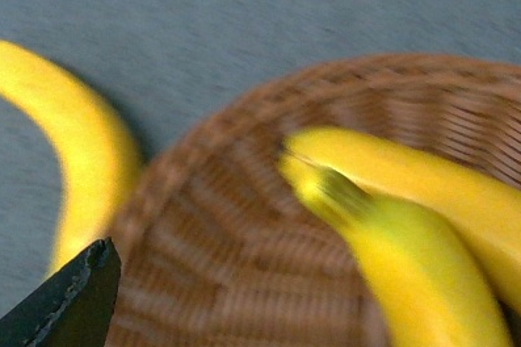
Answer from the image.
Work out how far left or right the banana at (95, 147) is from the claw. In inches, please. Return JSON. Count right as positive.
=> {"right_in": -3.9}
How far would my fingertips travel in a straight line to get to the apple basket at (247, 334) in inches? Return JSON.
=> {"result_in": 5.8}
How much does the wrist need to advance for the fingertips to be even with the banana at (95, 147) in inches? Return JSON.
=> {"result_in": 6.0}
